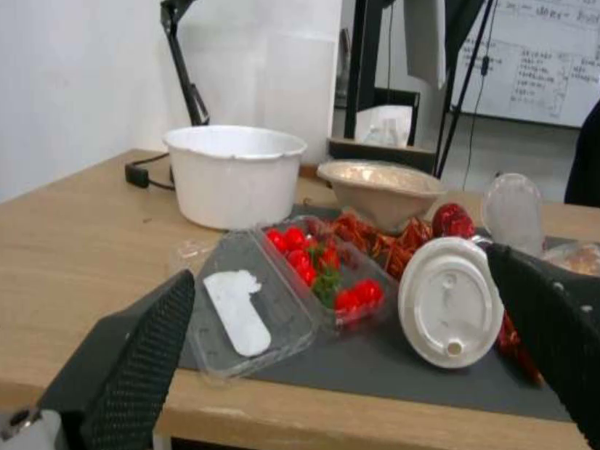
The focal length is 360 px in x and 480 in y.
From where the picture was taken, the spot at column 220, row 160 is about 47.0 cm away.
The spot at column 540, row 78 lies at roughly 235.7 cm from the camera.
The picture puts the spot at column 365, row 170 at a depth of 61.4 cm.
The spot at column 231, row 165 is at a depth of 47.3 cm.
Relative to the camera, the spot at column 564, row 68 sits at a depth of 233.3 cm.
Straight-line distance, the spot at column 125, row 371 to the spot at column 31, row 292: 35.3 cm.
